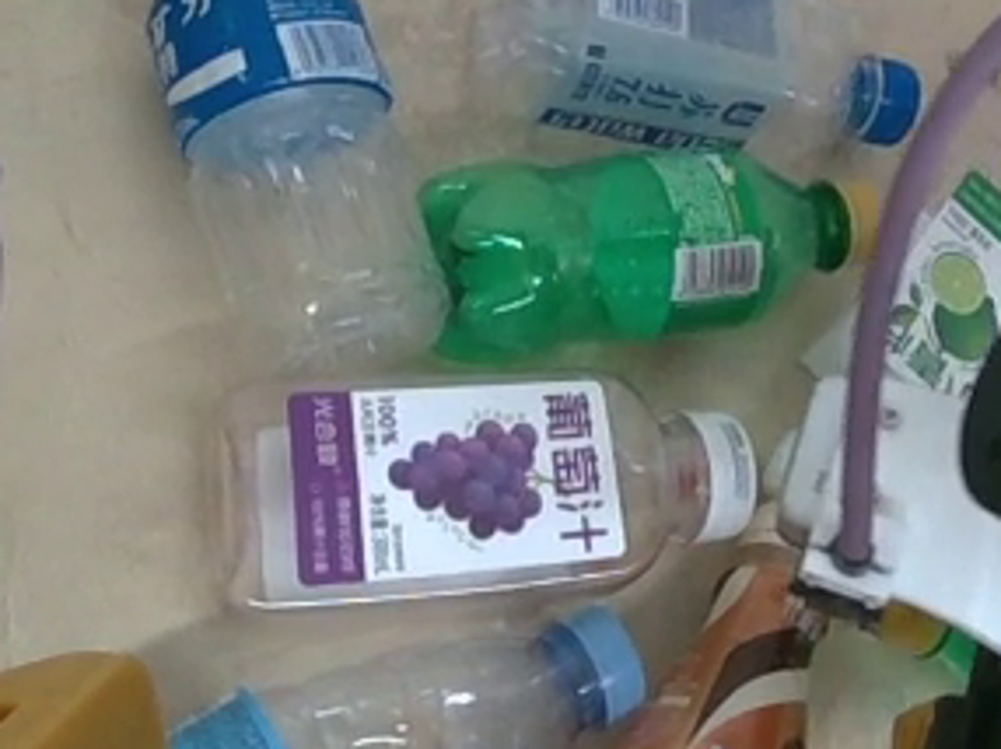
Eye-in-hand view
For someone standing across from the camera and looking straight back at it, is the grape-label bottle at pixel (425,484) to the left or right of the white cap at pixel (719,432)?
(A) left
(B) right
-> (B) right
Is it accurate to tell a viewer of this photo that the white cap at pixel (719,432) sits on the right side of the grape-label bottle at pixel (425,484)?
(A) no
(B) yes
-> (B) yes
